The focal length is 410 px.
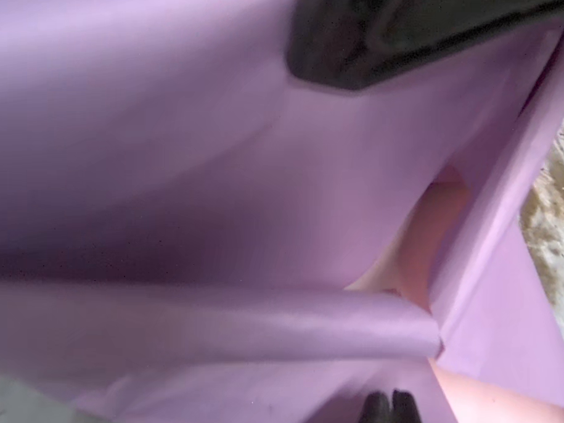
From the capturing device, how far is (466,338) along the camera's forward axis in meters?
0.10

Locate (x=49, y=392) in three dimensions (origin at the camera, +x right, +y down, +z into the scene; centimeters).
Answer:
(-5.0, 3.8, 11.4)

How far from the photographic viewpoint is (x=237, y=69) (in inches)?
2.35

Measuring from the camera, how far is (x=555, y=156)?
5.08 inches

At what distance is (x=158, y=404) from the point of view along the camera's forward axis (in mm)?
108

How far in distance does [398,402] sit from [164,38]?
0.08 meters

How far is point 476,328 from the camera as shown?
0.338 feet

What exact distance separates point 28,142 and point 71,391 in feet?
0.24

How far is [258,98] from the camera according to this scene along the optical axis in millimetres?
64

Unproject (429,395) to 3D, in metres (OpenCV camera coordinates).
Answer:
(0.036, 0.042, 0.098)

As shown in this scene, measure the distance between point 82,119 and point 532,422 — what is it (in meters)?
0.11

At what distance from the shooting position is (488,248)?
0.08 meters

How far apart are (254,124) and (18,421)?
89 mm

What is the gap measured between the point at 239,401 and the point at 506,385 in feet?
0.21

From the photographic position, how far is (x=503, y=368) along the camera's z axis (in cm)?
9.7

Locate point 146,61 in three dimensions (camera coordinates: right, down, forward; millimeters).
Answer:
(-15, -17, 55)

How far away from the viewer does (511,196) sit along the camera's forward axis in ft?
0.25
